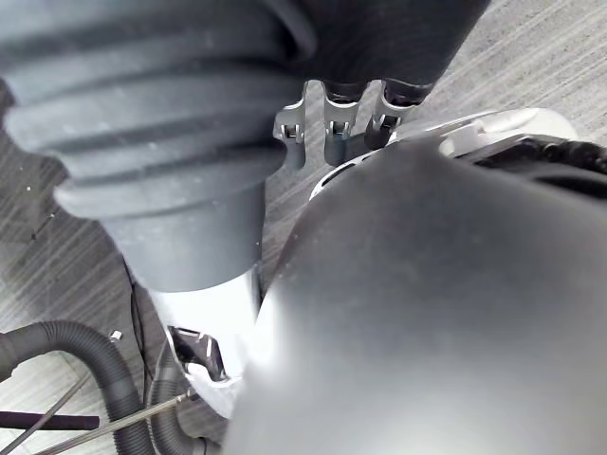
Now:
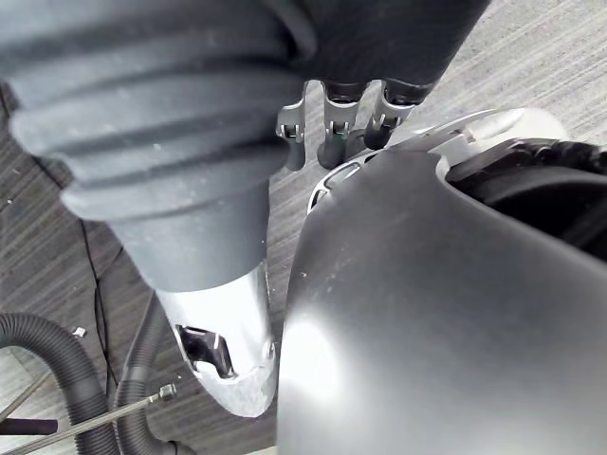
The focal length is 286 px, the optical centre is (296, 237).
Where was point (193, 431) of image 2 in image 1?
[223, 428]
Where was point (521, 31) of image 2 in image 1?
[540, 17]
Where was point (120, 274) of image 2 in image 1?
hidden
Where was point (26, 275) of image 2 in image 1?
[69, 282]
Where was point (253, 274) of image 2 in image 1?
on the gripper
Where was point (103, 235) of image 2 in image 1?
hidden
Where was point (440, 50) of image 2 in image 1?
on the gripper
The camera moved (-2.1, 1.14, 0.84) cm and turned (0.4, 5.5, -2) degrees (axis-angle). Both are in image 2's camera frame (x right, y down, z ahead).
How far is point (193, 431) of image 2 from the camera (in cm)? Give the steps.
Same point in image 1: (223, 428)
Lens distortion: small
Corrected for the turn = (223, 428) rotated by (-0.4, -5.5, 2) degrees = (185, 434)
Shift in x = 185 - 193 = -8 px, too small to triangulate
Depth ≈ 79.1 cm
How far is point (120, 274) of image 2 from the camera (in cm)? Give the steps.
Same point in image 1: hidden, so can't triangulate
Depth ≈ 72.4 cm
